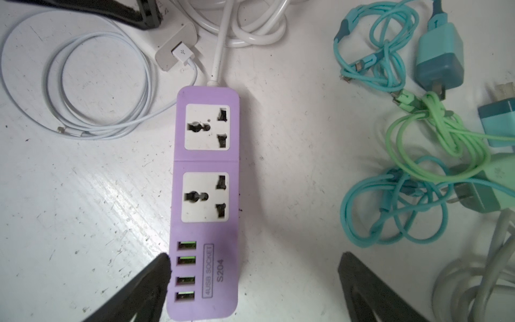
with the white plug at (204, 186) as reference, is the purple power strip up or down in the image
(A) up
(B) down
Answer: (B)
Would moving right or moving left take the gripper away from the purple power strip?
(A) right
(B) left
Answer: (A)
Which lateral side of the fingertips, as seen in the photo, is the white plug on?
(A) left
(B) right
Answer: (A)
